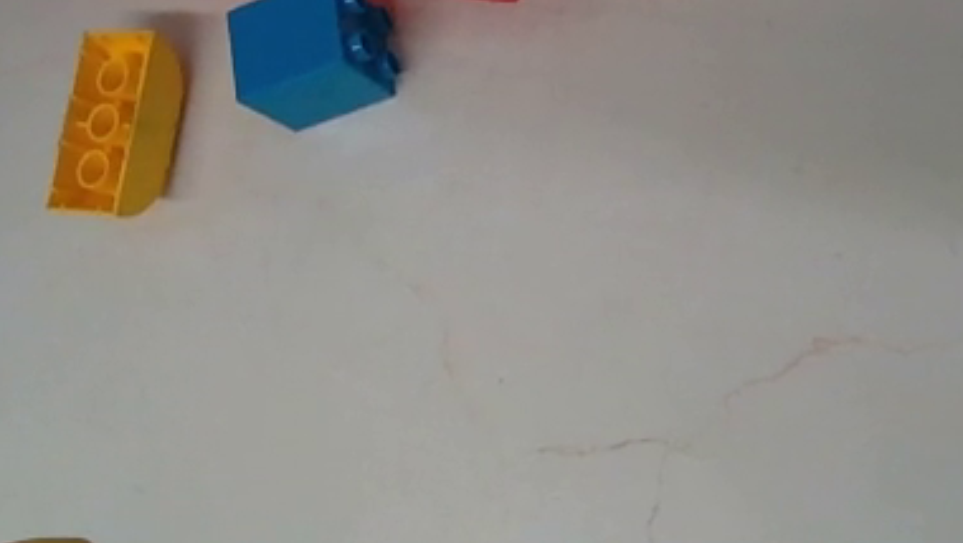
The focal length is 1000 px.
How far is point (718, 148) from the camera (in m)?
0.280
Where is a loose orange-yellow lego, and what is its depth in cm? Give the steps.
Position in the image: (115, 120)
Endpoints: (103, 214), (140, 30)
Apparent size = √((140 − 103)² + (214 − 30)²) = 188 px
Actual size ≈ 6.3 cm
Distance from the camera = focal length × actual size ÷ apparent size = 1000 × 6.3 ÷ 188 = 33.5 cm
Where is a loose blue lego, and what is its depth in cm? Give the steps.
Position in the image: (310, 52)
Endpoints: (235, 80), (390, 23)
Apparent size = √((390 − 235)² + (80 − 23)²) = 165 px
Actual size ≈ 5.1 cm
Distance from the camera = focal length × actual size ÷ apparent size = 1000 × 5.1 ÷ 165 = 30.9 cm
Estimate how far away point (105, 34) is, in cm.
33.5
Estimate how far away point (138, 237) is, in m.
0.345
